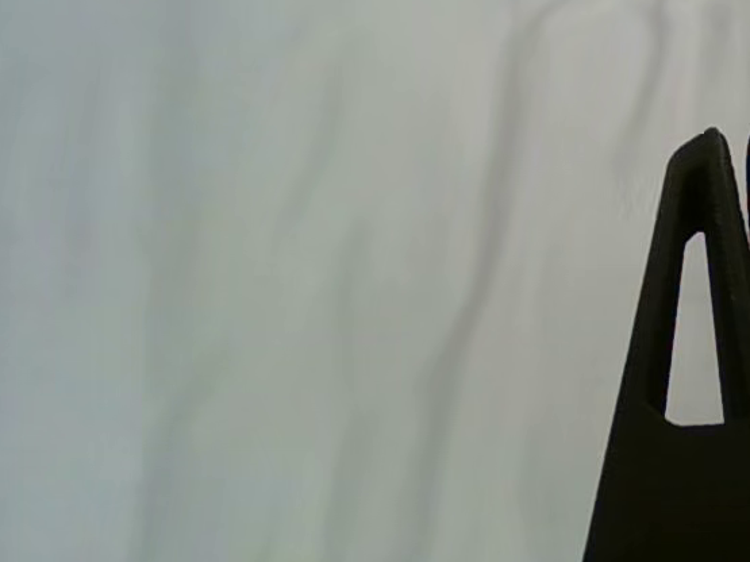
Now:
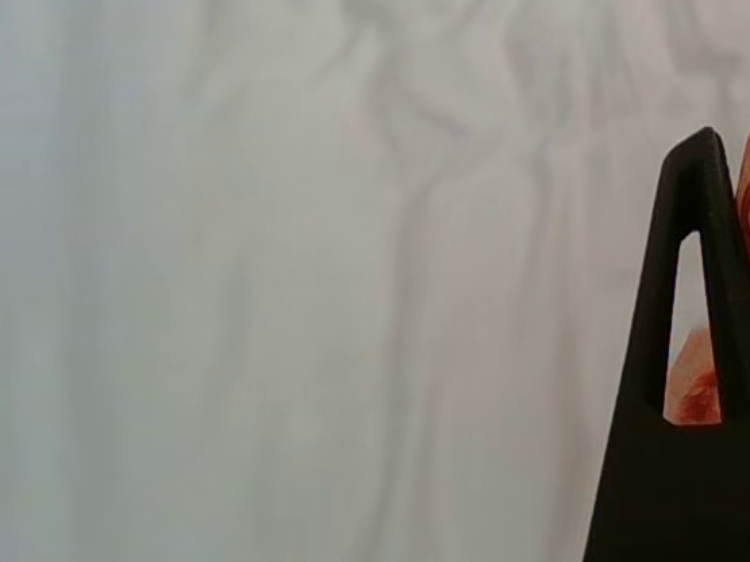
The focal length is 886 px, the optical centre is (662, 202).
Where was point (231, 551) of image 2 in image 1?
[310, 334]
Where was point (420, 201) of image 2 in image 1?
[535, 27]
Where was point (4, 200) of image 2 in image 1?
out of view
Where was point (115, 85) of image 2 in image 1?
out of view
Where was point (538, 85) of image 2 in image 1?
out of view
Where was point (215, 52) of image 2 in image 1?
out of view
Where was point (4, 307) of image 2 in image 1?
[91, 62]
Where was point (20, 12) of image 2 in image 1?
out of view
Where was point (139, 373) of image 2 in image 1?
[229, 150]
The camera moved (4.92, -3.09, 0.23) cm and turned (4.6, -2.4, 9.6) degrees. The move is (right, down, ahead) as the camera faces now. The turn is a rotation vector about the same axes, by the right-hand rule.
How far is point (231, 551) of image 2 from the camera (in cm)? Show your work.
In image 1: (310, 334)
Lens distortion: small
Corrected for the turn = (310, 334) rotated by (-4.6, 2.4, -9.6) degrees = (379, 459)
Disparity in x = 379 - 231 = 148 px
Pixels from centre = 379 - 662 = -283 px
Depth = (focal length * move right - pixels from centre * move ahead) / disparity = (886 * 4.92 - (-283) * 0.23) / 148 = (4359.12 - (-65.09)) / 148 = 4424.21 / 148 = 29.9 cm
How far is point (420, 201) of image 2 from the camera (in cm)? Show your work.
In image 1: (535, 27)
Lens distortion: small
Corrected for the turn = (535, 27) rotated by (-4.6, 2.4, -9.6) degrees = (553, 120)
Disparity in x = 553 - 420 = 133 px
Pixels from centre = 553 - 662 = -109 px
Depth = (focal length * move right - pixels from centre * move ahead) / disparity = (886 * 4.92 - (-109) * 0.23) / 133 = (4359.12 - (-25.07)) / 133 = 4384.19 / 133 = 33.0 cm
